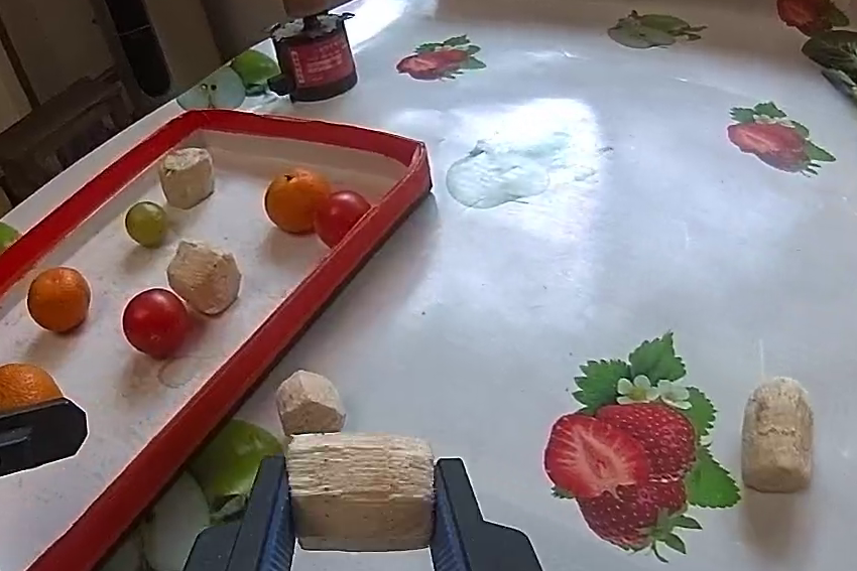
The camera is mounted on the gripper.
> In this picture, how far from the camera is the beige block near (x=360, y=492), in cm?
10.8 cm
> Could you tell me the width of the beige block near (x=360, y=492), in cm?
2.6 cm
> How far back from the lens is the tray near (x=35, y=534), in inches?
9.0 in
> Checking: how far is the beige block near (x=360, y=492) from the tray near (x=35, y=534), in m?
0.192 m
